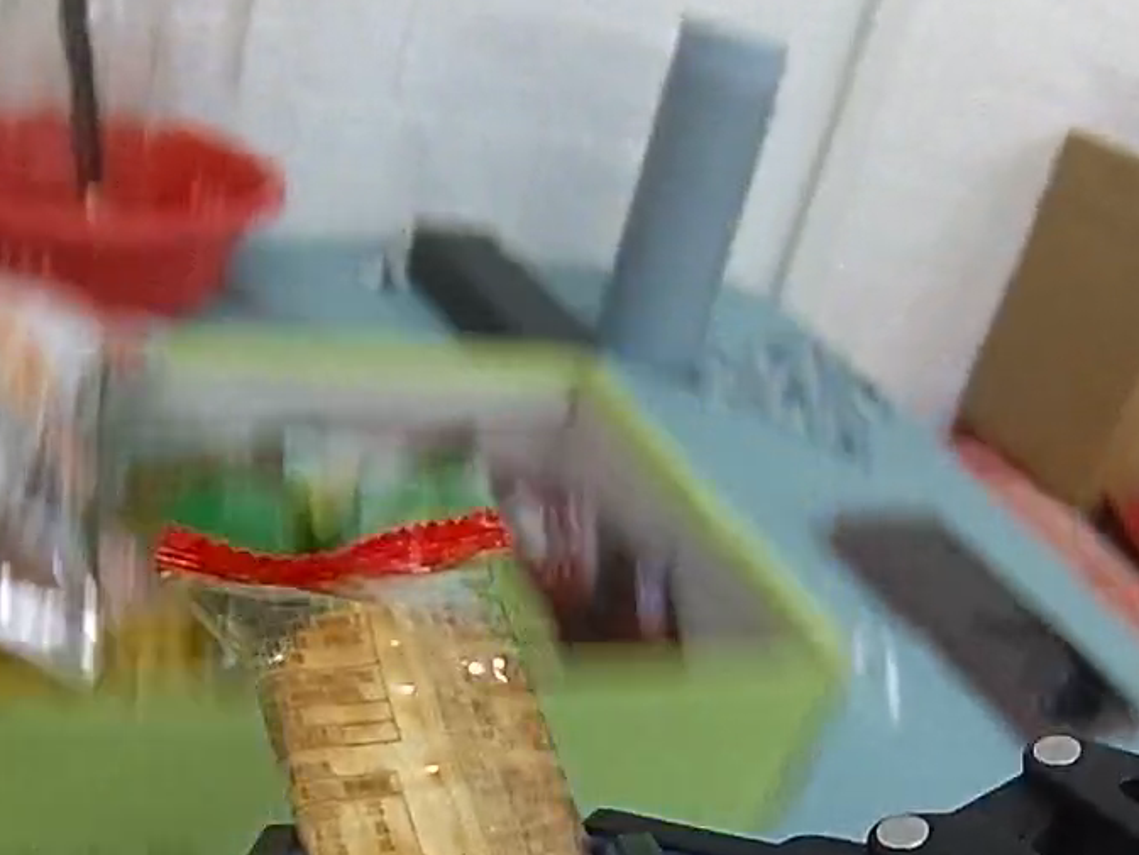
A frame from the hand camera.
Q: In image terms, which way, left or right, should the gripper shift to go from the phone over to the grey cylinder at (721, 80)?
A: Left.
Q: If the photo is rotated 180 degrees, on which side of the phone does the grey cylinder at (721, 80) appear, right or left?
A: Right.
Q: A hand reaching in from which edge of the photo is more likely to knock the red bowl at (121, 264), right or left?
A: Left.
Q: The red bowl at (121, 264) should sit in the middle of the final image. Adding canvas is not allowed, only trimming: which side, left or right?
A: Right.
